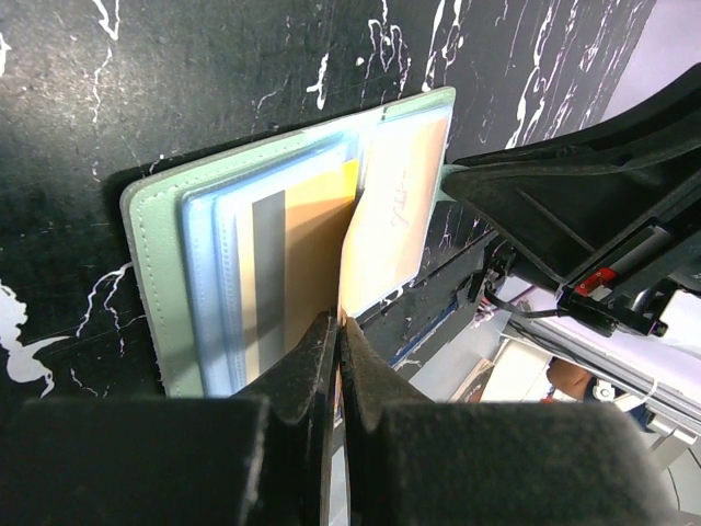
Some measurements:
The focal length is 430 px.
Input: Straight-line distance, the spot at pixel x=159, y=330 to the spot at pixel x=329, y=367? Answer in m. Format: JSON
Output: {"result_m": 0.054}
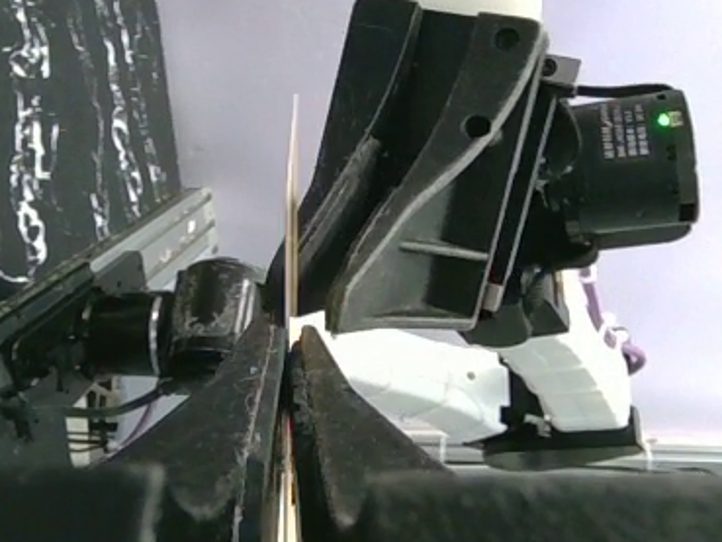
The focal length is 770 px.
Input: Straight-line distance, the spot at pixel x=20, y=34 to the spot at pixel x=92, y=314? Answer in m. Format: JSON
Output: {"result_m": 0.193}
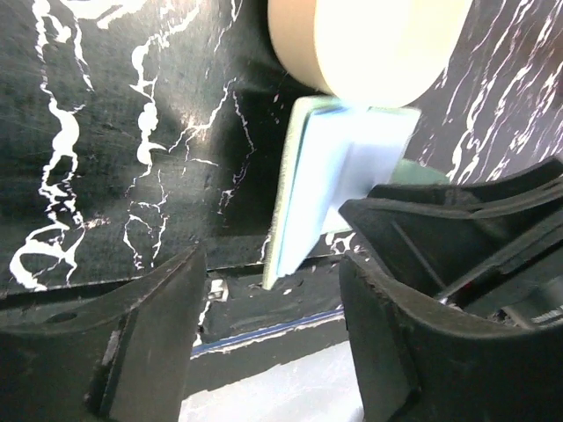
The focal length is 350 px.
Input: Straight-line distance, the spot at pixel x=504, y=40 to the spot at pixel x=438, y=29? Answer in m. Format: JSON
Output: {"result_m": 0.162}
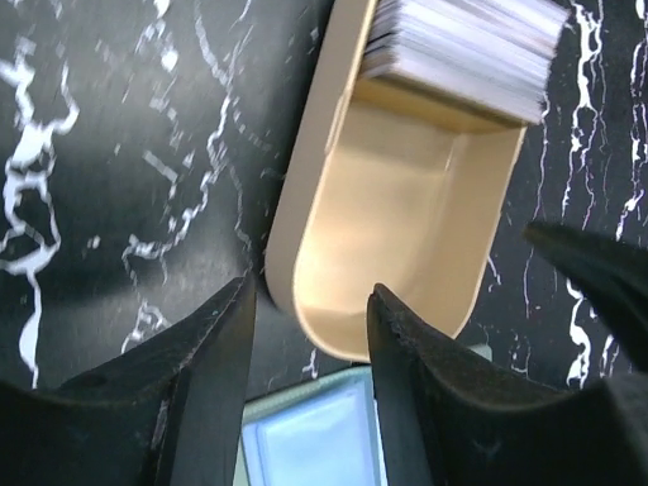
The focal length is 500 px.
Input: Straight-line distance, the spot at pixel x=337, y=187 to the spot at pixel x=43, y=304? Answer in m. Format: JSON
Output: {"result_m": 0.139}
